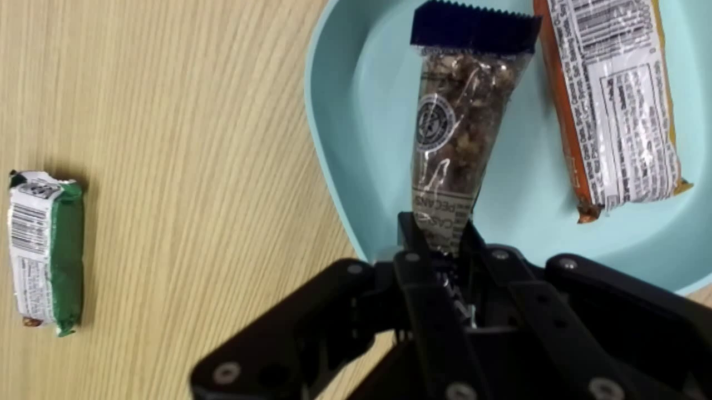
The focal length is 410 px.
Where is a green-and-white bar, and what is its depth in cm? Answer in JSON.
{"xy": [45, 250], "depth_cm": 27.0}
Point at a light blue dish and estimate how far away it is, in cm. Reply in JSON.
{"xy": [384, 111], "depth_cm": 21.7}
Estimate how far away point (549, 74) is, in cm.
18.3
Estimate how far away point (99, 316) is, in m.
0.312
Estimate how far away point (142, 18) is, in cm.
23.8
